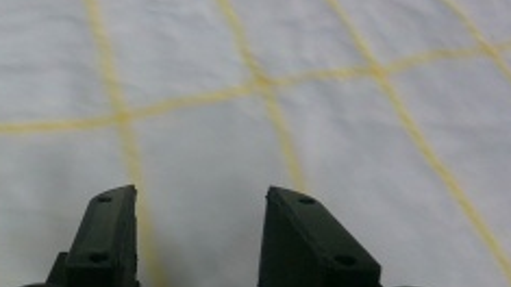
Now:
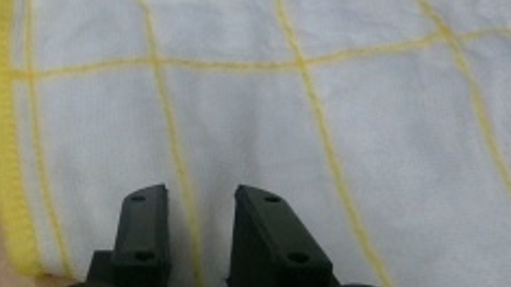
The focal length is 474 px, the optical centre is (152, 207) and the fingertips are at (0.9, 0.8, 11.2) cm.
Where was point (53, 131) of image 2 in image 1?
out of view
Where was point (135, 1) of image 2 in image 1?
out of view
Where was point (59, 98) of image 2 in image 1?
out of view
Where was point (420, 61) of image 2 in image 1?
[236, 111]
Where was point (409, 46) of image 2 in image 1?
[229, 95]
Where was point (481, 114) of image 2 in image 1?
[292, 162]
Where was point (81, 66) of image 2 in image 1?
out of view
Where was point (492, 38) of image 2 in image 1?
[308, 83]
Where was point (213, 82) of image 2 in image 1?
[24, 146]
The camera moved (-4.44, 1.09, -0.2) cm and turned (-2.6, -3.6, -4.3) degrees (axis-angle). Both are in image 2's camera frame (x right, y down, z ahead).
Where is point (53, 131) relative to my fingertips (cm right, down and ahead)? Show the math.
Match in image 1: out of view, so can't triangulate
Estimated depth ≈ 13.1 cm
Right of the camera = (x - centre x) × depth / focal length = (53 - 152) × 13.1 / 474 = -2.7 cm
Down from the camera = (y - centre y) × depth / focal length = (131 - 207) × 13.1 / 474 = -2.1 cm
From the fingertips = (right, down, depth) - fingertips = (-2.7, -2.1, 13.1) - (0.9, 0.8, 11.2) = (-3.6, -2.9, 1.9) cm
If I closed now, would that point be between the fingertips? no
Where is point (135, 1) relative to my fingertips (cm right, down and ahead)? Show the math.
Match in image 1: out of view, so can't triangulate
Estimated depth ≈ 15.3 cm
Right of the camera = (x - centre x) × depth / focal length = (135 - 152) × 15.3 / 474 = -0.5 cm
Down from the camera = (y - centre y) × depth / focal length = (1 - 207) × 15.3 / 474 = -6.6 cm
From the fingertips = (right, down, depth) - fingertips = (-0.5, -6.6, 15.3) - (0.9, 0.8, 11.2) = (-1.4, -7.4, 4.1) cm
If I closed now, would that point be between the fingertips? no
